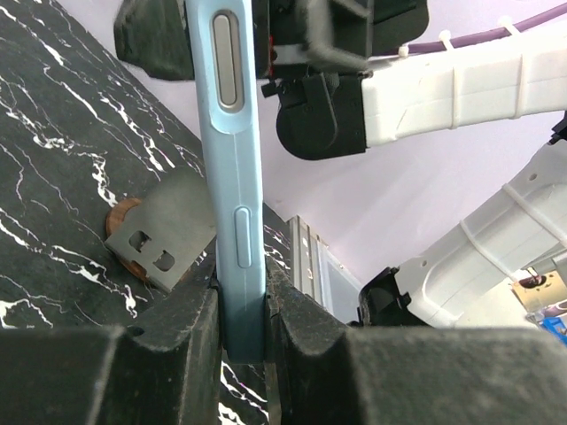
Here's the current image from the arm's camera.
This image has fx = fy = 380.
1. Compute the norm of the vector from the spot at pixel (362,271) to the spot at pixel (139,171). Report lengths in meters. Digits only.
0.512
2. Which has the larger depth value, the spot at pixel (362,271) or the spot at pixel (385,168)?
spot at pixel (362,271)
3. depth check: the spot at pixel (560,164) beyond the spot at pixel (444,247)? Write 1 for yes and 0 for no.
0
